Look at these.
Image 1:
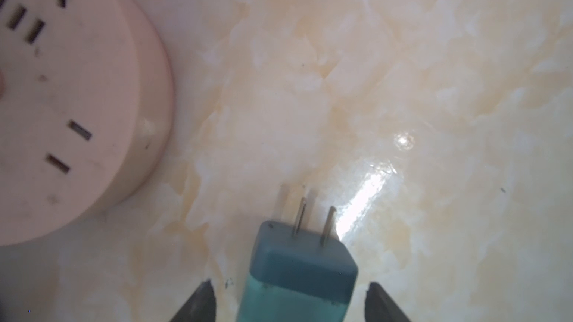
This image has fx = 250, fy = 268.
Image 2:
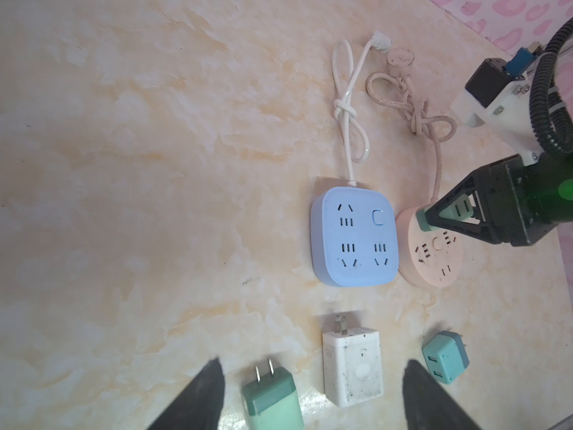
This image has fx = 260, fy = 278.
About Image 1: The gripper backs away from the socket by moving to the right.
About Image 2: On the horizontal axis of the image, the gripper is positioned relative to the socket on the left.
